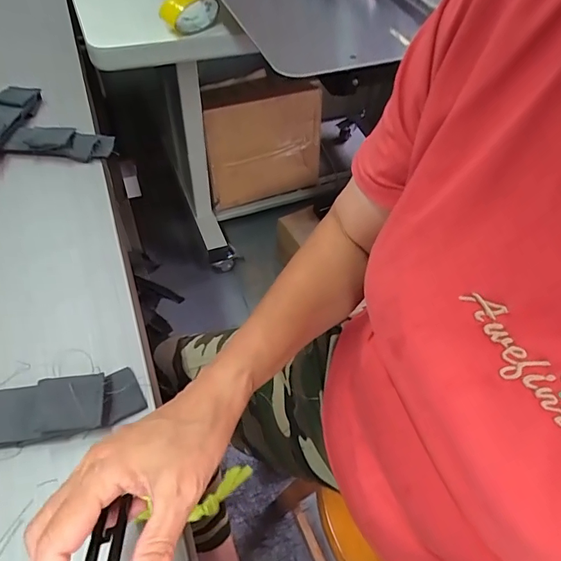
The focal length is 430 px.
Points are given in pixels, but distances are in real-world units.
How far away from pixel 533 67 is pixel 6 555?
1.465 ft

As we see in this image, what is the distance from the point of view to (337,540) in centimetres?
47.2

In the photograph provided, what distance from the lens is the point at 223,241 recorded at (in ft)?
4.468

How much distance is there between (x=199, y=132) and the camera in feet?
3.400

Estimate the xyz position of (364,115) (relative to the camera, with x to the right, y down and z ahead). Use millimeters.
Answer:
(294, -575, 1506)

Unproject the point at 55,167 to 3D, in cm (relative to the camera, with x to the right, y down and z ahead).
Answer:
(-28.1, -14.1, 54.0)

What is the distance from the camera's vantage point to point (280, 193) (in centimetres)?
136.6

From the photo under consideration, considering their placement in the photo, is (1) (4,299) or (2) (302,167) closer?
(1) (4,299)

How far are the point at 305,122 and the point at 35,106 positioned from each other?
2.607 feet

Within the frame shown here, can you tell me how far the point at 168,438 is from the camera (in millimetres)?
240

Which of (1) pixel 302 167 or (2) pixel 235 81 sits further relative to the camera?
(1) pixel 302 167

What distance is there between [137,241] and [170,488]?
0.977 meters

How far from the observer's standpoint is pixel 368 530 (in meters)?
0.354

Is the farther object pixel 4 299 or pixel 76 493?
pixel 4 299

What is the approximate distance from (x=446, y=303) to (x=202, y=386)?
155 millimetres

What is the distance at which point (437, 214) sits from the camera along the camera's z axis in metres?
0.245

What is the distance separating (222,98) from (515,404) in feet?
3.767

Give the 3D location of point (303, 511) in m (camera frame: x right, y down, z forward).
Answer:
(0.047, 0.479, 0.896)

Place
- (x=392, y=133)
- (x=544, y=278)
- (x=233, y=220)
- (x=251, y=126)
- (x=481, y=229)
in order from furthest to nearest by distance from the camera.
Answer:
(x=233, y=220), (x=251, y=126), (x=392, y=133), (x=481, y=229), (x=544, y=278)

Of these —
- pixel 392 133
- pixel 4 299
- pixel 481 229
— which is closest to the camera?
pixel 481 229

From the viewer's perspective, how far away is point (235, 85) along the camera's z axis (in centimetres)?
117.5

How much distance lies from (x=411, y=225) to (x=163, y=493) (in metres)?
0.206

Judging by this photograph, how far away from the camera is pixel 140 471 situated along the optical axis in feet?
0.759
